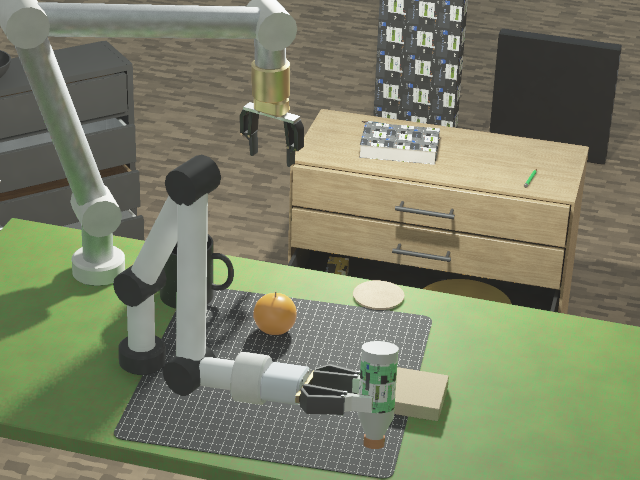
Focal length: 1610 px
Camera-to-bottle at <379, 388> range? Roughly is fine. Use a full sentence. The bottle at <379, 388> has a depth from the camera of 2.2 m.
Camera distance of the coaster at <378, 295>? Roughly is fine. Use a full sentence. The photo places the coaster at <378, 295> at a depth of 2.7 m.
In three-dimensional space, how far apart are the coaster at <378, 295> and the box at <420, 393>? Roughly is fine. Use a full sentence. Taking depth into account, the coaster at <378, 295> and the box at <420, 393> are 0.3 m apart.
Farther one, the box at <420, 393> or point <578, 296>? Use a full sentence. Looking at the box at <420, 393> and point <578, 296>, the one further back is point <578, 296>.
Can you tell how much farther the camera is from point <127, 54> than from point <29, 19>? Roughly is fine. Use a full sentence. The distance from the camera to point <127, 54> exceeds that to point <29, 19> by 3.0 m.
